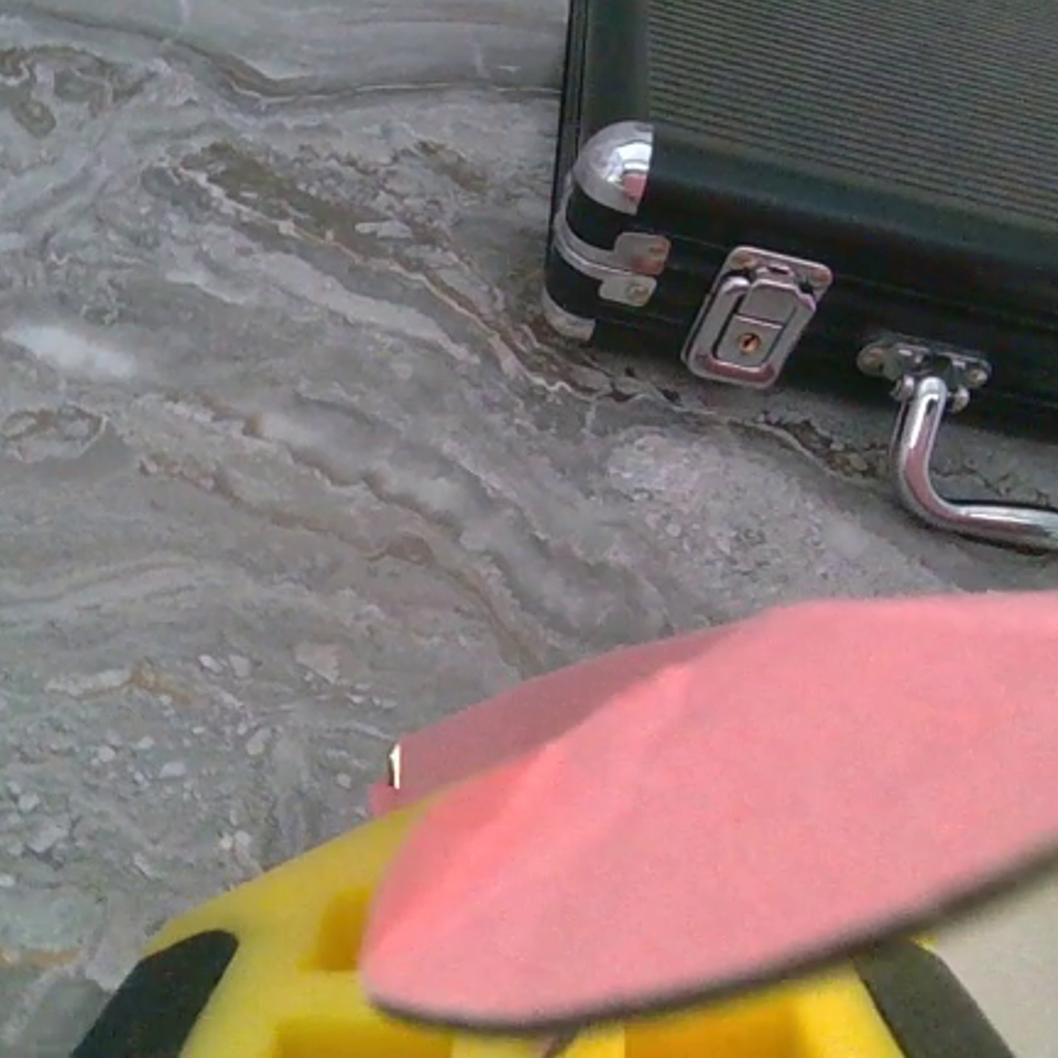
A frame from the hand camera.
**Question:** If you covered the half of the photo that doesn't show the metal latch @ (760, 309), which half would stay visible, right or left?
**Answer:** right

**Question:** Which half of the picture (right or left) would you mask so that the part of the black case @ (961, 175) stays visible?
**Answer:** left

